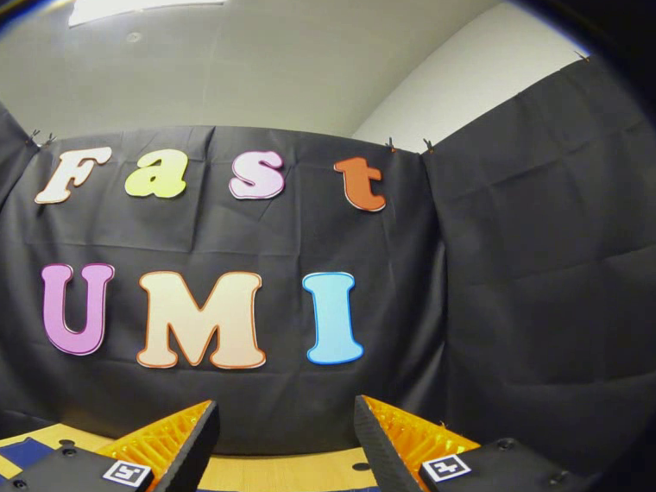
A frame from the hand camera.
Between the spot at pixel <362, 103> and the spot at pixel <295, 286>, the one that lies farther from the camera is the spot at pixel <362, 103>.
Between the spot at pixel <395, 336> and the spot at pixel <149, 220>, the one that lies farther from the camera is the spot at pixel <395, 336>.
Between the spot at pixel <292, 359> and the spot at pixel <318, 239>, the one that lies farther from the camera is the spot at pixel <318, 239>.
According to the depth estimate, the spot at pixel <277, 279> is 72 centimetres from the camera.
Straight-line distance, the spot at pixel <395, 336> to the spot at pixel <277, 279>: 40 centimetres.
